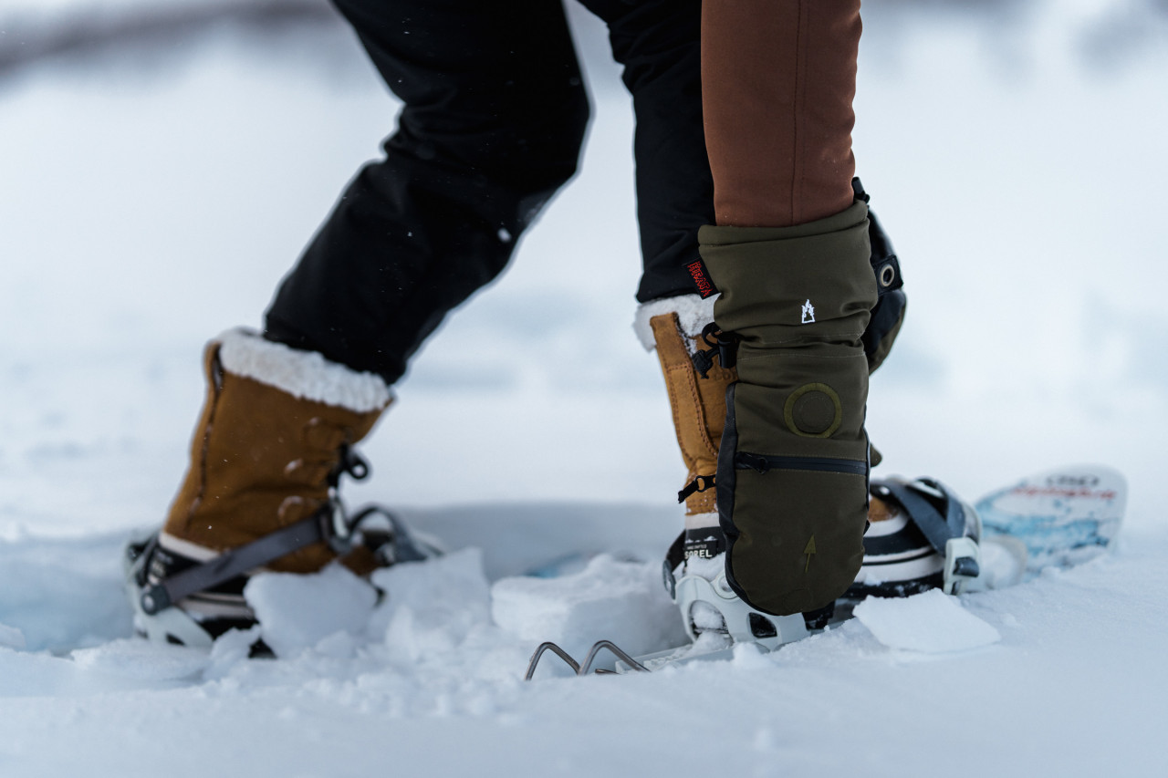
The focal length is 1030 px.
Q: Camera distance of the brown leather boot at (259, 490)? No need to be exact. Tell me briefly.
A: 0.88 m, roughly.
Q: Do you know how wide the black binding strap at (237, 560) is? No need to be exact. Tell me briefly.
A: I'd estimate 0.02 m.
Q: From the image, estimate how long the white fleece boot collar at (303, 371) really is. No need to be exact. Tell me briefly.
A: That's around 0.15 m.
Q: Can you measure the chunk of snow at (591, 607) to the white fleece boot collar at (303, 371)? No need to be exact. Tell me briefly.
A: I'd say 0.31 m.
